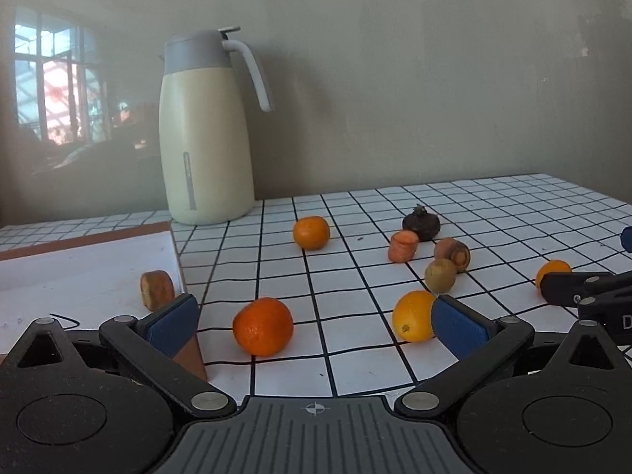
What depth does the camera see the brown chunk at pixel (156,289) at, in millimetres? No need to be exact. -> 270 millimetres
What's the length of the vector from the brown box at pixel (51,258) to the brown chunk at pixel (156,289), in millimetres? No need to be exact. -> 162 millimetres
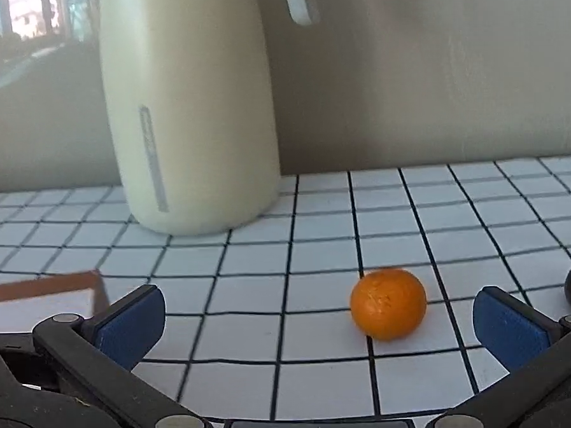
What depth does the camera see the small orange at pixel (387,304) at, in millimetres? No need to be exact. -> 228 millimetres
What's the length of the vector from the small orange at pixel (387,304) to the cream thermos jug at pixel (187,67), in millimetres? No need to be exact. -> 203 millimetres
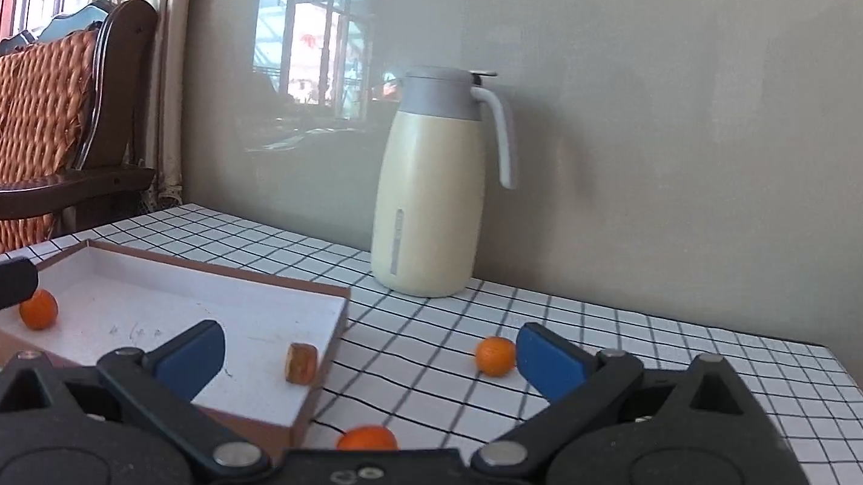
What depth does the camera see the grey lid at pixel (440,95) at, in millimetres? No need to be exact. -> 496 millimetres
What's the length of the vector from the tray at pixel (246,332) to the woven orange cushion at pixel (20,135), in millimetres? No need to be exact. -> 867 millimetres
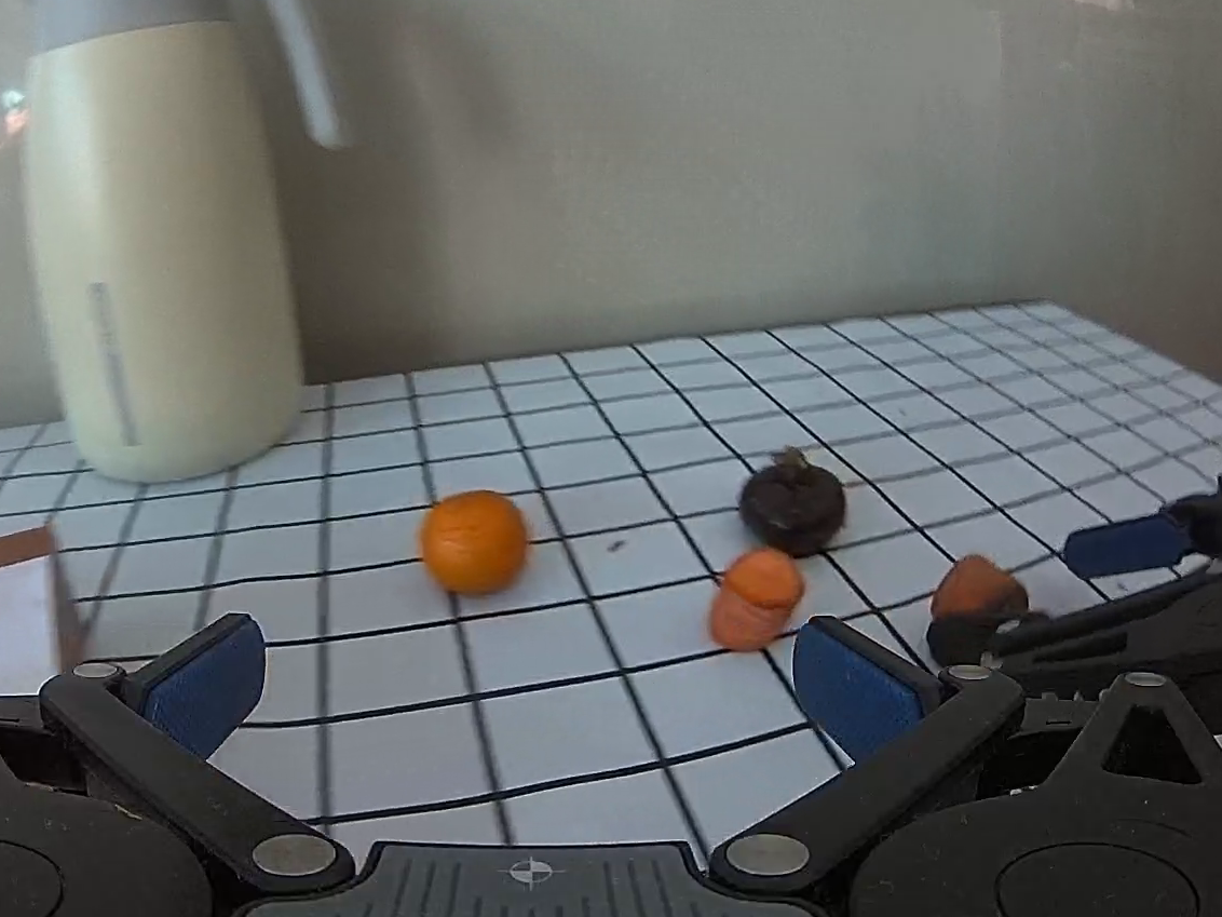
What depth does the camera see the cream thermos jug at pixel (160,244) at, in millimetres? No need to be exact. -> 330 millimetres
What's the length of the vector from the dark round fruit at pixel (793,506) to the small orange at pixel (473,542), in millimetres? No need to be exact. -> 120 millimetres
